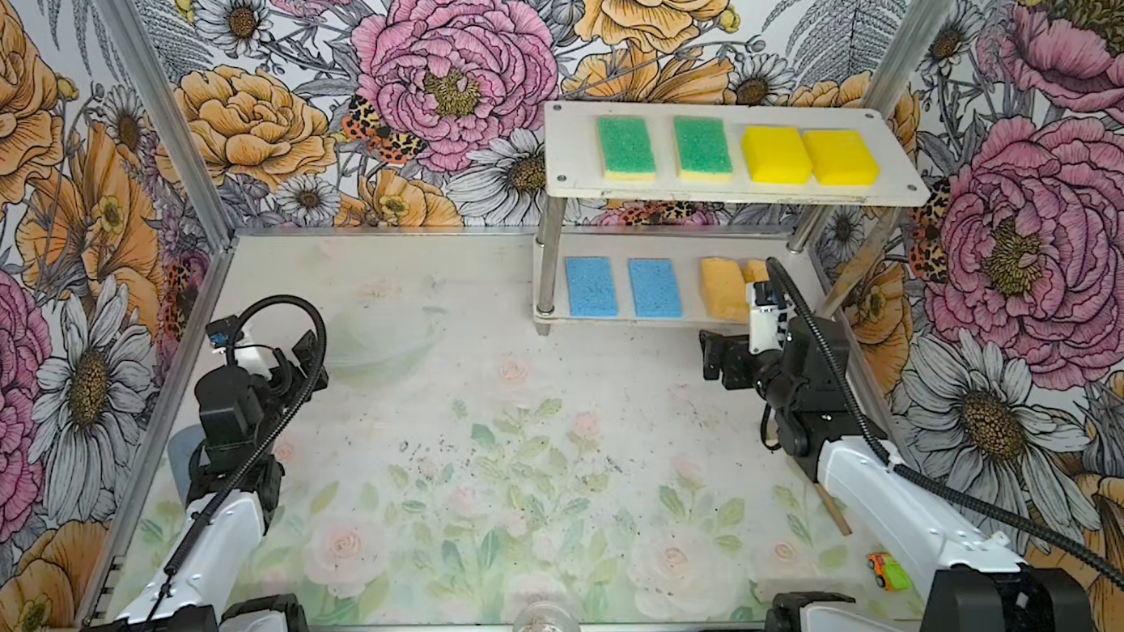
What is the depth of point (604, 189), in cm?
81.3
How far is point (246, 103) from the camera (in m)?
1.071
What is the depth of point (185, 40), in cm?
98.3
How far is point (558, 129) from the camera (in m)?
0.891
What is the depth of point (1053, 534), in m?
0.443
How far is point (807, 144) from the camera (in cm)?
83.3
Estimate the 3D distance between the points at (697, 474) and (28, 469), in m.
0.893
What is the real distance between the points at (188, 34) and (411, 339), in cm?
60.5
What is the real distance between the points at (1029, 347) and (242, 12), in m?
1.186
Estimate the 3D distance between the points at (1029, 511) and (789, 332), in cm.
42.3
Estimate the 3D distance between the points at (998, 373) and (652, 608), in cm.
55.5
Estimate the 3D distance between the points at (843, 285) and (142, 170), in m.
1.143
